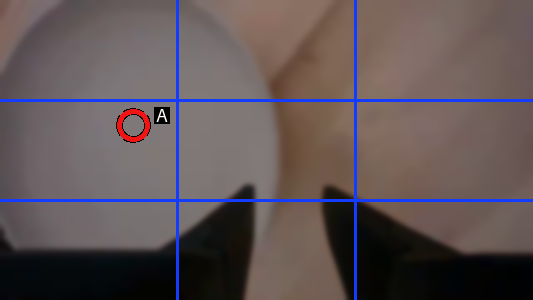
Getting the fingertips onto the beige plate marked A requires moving 10.3 centimeters left, 1.0 centimeters up and 8.3 centimeters forward.
